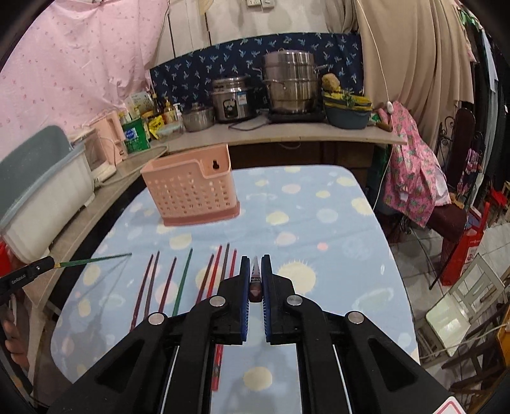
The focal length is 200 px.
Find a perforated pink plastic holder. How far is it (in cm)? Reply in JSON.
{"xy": [191, 194], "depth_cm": 38.3}
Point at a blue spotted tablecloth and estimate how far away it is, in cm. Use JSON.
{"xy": [319, 223], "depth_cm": 37.3}
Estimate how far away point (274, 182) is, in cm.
51.3
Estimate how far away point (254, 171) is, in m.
0.582
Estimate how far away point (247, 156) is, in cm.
86.7
